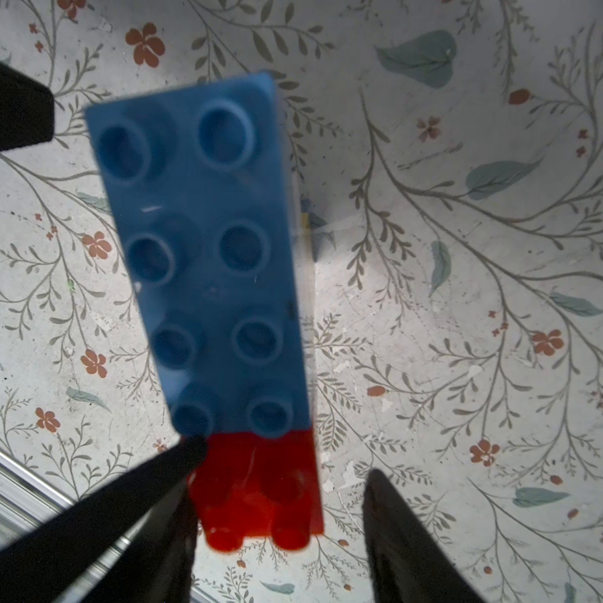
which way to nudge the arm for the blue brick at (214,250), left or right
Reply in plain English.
To line up with the blue brick at (214,250), the gripper must shift left.
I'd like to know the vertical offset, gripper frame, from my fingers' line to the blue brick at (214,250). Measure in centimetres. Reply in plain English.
Relative to where the jaws point in the wrist view, the blue brick at (214,250) is 6.8 cm up.
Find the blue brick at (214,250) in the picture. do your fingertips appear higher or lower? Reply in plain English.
The fingertips are lower in the picture.
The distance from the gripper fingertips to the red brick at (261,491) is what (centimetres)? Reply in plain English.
The straight-line distance between the gripper tips and the red brick at (261,491) is 1.9 cm.
